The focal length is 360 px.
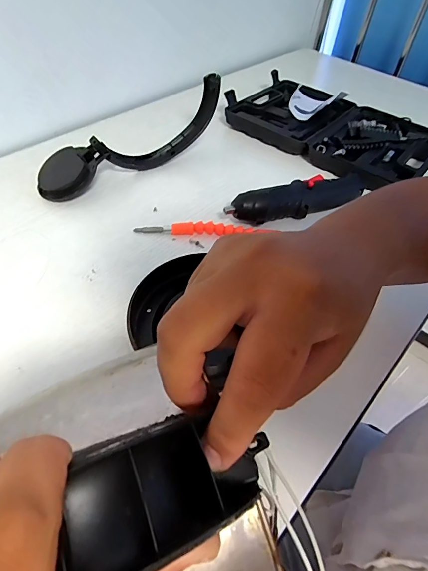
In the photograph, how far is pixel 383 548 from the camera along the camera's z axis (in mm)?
255

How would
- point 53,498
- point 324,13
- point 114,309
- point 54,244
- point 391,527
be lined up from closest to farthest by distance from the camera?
point 53,498, point 391,527, point 114,309, point 54,244, point 324,13

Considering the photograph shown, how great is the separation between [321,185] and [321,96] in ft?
1.079

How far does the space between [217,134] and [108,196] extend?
0.259 m

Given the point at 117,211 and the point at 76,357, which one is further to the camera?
the point at 117,211

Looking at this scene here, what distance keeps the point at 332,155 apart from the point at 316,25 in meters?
0.859

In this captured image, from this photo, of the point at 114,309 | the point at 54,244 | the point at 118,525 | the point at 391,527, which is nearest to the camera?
the point at 118,525

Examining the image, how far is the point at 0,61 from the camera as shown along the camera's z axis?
1.689 ft

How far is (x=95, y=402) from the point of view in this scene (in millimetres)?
175

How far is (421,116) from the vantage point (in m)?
0.863

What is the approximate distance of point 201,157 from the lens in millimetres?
605

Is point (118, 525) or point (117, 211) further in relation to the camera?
point (117, 211)

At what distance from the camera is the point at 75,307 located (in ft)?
1.269

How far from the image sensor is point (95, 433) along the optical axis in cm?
16.1

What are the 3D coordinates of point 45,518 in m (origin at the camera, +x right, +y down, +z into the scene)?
(-0.039, 0.053, 0.087)

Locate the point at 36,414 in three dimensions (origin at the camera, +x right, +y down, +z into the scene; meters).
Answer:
(-0.086, 0.062, 0.179)

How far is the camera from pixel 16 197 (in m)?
0.496

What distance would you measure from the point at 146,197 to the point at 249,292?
0.412m

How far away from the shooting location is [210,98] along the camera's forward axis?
51.9cm

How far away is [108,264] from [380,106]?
842 mm

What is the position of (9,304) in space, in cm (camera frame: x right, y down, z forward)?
(-21.7, 1.9, 38.5)

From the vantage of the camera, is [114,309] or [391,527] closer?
[391,527]

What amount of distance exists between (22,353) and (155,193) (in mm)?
279
